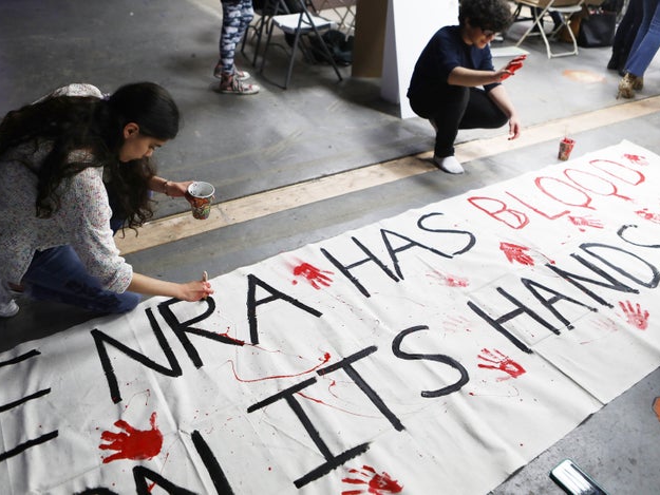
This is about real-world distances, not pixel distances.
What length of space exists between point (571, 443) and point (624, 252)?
1.18 meters

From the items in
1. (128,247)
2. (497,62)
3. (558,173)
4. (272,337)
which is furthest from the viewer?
(497,62)

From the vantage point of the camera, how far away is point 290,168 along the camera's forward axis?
111 inches

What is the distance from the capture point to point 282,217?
2449 millimetres

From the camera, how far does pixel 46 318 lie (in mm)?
1848

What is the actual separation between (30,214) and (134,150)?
36cm

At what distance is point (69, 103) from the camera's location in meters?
1.34

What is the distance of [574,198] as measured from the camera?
2.73m

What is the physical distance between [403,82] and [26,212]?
105 inches

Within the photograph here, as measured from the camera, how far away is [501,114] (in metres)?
2.96

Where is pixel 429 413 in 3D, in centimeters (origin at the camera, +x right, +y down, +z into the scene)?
(31, 52, 159)

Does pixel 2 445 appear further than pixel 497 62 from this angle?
No

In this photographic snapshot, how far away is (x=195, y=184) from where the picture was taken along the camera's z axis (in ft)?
6.42

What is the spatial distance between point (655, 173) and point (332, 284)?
223 centimetres

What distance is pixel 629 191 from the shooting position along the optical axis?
9.30 feet

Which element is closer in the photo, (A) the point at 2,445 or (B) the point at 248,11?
(A) the point at 2,445

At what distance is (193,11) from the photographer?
5.20m

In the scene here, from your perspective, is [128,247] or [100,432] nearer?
[100,432]

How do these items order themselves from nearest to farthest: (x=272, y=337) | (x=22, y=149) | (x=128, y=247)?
(x=22, y=149), (x=272, y=337), (x=128, y=247)

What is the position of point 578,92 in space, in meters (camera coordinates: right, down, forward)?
(2.01, -1.26, 4.11)

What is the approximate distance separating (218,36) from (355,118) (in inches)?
77.7

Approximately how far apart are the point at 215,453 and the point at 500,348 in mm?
1031

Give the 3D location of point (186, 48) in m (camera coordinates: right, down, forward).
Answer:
(-1.20, -1.67, 4.29)
